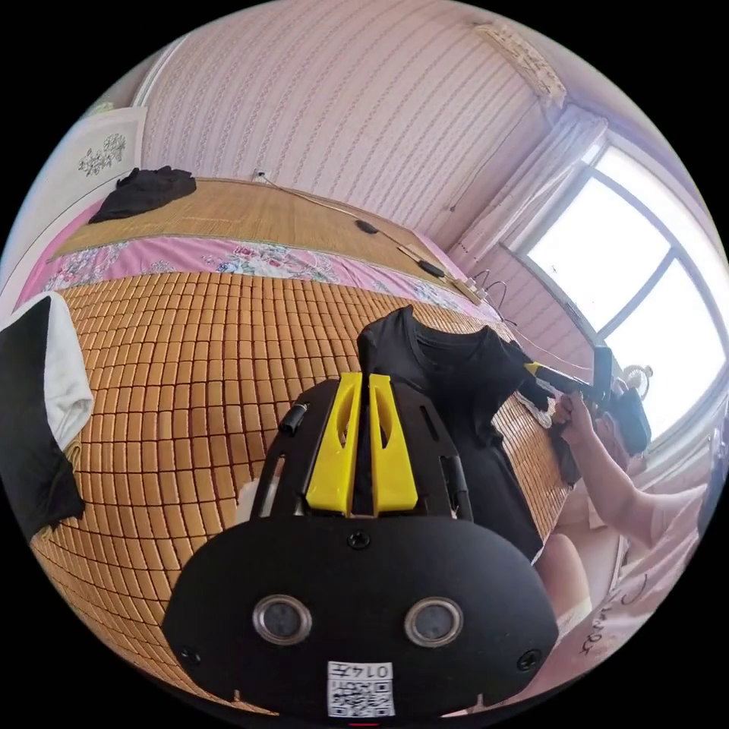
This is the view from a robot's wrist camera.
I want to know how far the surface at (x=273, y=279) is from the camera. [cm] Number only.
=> 44.6
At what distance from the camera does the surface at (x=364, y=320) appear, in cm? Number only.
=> 49.9
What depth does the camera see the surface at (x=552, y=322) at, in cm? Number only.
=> 126.3
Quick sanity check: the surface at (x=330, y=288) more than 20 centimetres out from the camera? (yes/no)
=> Yes
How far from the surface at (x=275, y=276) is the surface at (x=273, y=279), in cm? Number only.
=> 1.9
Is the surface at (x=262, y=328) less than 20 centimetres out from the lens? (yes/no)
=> No
